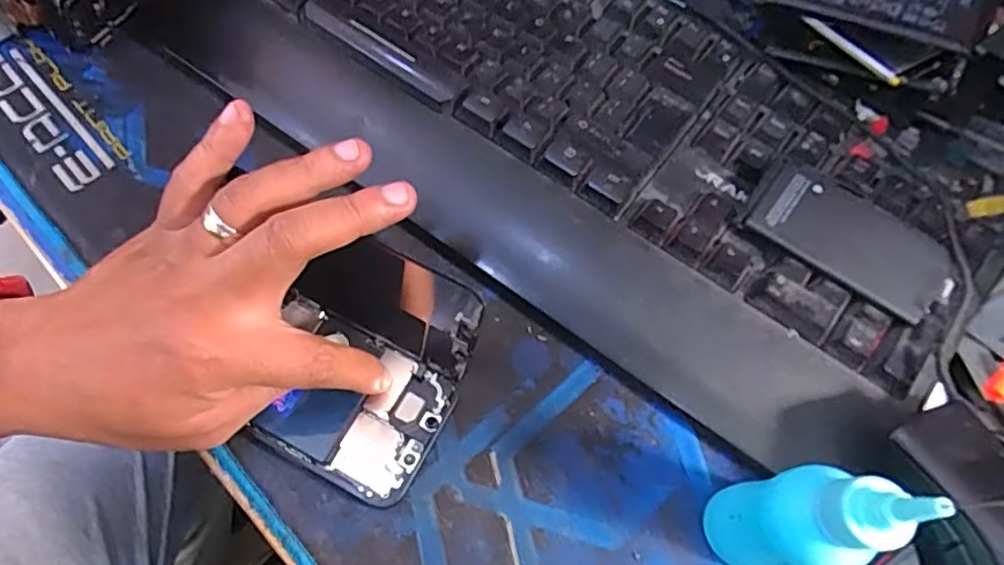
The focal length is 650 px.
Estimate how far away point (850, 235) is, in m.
0.292
